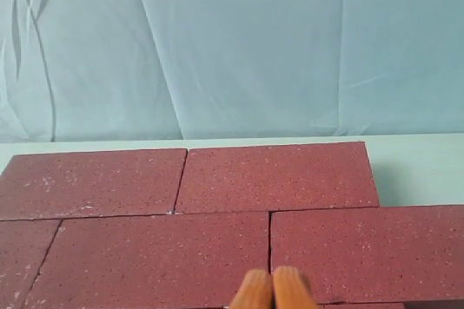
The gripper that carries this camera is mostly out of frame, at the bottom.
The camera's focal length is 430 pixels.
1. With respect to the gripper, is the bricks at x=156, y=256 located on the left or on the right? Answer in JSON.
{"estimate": "left"}
